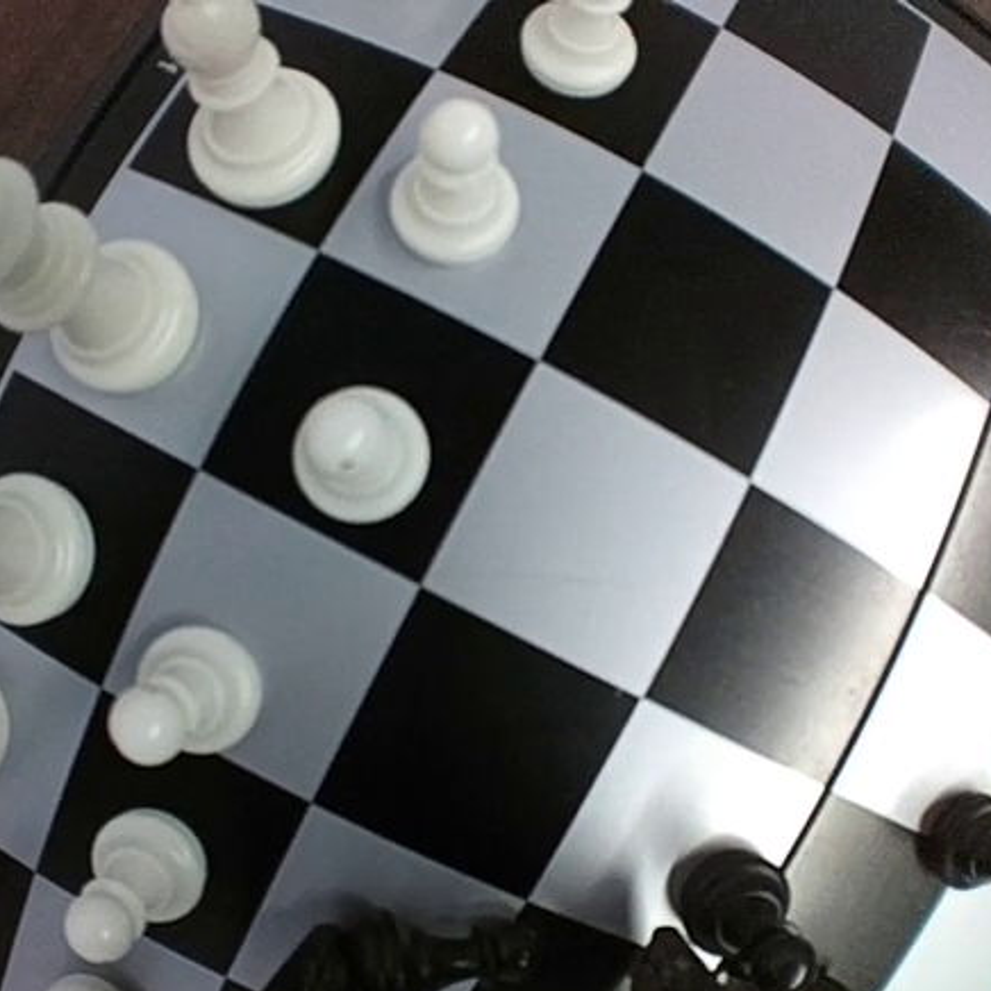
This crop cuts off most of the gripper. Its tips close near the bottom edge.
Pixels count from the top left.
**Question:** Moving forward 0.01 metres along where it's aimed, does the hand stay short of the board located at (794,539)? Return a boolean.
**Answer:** True

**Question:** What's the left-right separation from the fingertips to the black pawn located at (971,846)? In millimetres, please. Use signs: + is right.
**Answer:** +70

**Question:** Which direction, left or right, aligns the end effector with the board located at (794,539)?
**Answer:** right

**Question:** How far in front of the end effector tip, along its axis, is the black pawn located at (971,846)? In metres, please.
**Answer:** 0.005

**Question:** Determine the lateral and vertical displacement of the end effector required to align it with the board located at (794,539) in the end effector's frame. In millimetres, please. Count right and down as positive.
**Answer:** (+39, -50)

